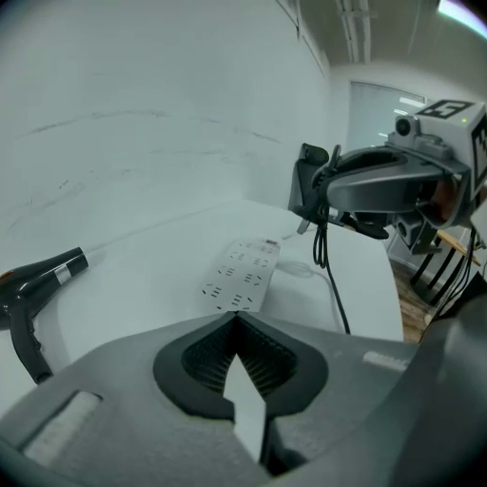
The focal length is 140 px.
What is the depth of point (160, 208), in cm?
38.7
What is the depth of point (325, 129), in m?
1.445
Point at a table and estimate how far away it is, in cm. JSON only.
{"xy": [155, 284], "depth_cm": 21.4}
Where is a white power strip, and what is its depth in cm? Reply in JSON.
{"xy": [243, 275], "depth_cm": 20.9}
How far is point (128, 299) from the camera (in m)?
0.183
